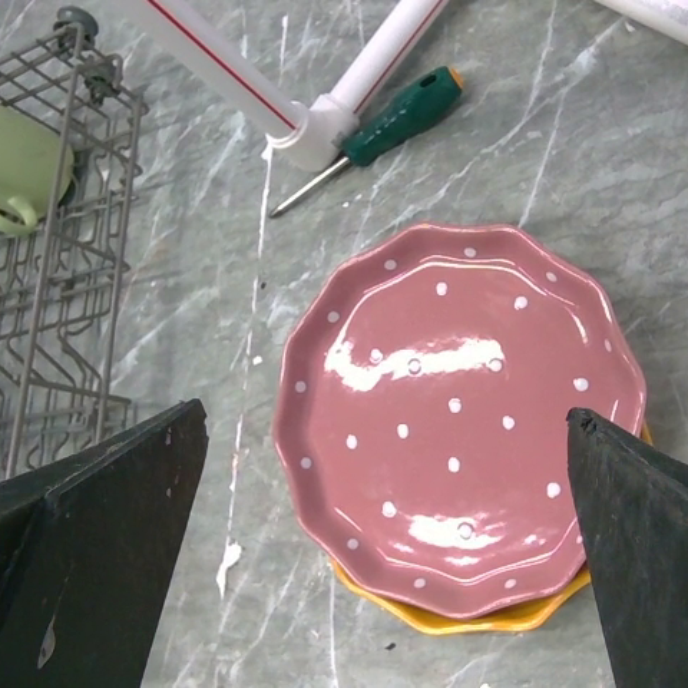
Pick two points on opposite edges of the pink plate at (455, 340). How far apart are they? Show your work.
Actual size ≈ 19.6 cm
Opposite edges: (375, 592), (528, 235)
Apparent size = √((528 − 375)² + (592 − 235)²) = 388 px
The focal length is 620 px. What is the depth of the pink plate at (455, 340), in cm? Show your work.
Depth = focal length × actual size ÷ apparent size = 620 × 19.6 ÷ 388 = 31.3 cm
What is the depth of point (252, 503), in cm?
39.6
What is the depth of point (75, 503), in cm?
9.1
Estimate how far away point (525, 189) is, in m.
0.37
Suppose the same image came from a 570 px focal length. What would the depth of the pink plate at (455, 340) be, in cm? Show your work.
Depth = focal length × actual size ÷ apparent size = 570 × 19.6 ÷ 388 = 28.8 cm
